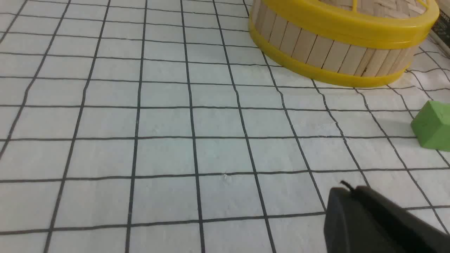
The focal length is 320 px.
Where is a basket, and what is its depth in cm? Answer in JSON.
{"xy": [330, 52], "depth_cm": 35.0}
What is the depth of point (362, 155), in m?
0.296
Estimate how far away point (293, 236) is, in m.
0.227
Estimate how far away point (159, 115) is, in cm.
29.3
